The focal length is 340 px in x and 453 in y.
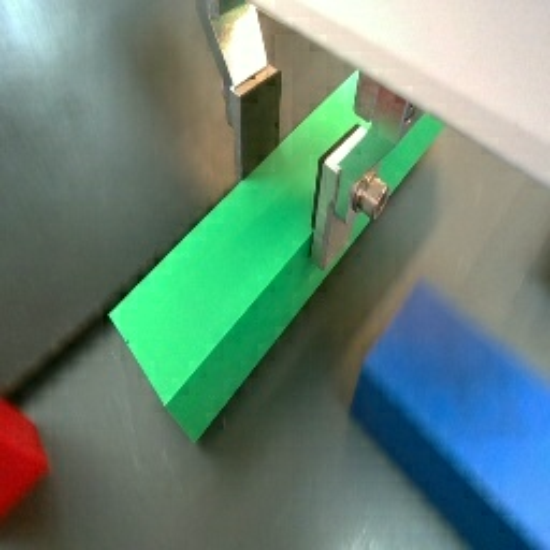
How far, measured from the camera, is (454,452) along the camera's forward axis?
100mm

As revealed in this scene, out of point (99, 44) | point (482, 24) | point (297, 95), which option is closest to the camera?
point (482, 24)

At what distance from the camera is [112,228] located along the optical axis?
0.554ft

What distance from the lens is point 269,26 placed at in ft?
0.695

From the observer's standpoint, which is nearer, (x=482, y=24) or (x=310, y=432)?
(x=482, y=24)

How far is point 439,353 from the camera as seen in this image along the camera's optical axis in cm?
11.4

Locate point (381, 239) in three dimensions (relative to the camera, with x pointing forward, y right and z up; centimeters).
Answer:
(18.7, 6.3, 1.6)

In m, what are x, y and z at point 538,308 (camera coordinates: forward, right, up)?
(0.162, 0.131, -0.011)

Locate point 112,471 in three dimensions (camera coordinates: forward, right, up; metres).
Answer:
(0.139, -0.065, -0.061)

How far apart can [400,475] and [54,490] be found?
141 millimetres

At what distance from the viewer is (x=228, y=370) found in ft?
0.464

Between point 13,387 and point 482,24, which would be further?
point 13,387

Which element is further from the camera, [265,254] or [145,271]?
[145,271]

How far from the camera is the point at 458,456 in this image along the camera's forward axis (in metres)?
0.100

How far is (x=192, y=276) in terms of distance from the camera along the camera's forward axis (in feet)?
0.461

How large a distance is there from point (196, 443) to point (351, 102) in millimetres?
154

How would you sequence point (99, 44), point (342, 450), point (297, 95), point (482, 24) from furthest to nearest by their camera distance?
1. point (297, 95)
2. point (99, 44)
3. point (342, 450)
4. point (482, 24)

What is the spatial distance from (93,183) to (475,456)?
0.179 m

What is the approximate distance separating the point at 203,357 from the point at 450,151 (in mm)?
189

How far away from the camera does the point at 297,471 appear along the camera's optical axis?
13.5cm

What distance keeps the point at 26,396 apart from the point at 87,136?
9.7 centimetres

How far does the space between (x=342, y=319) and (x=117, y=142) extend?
0.433 ft

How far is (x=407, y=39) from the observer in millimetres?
62
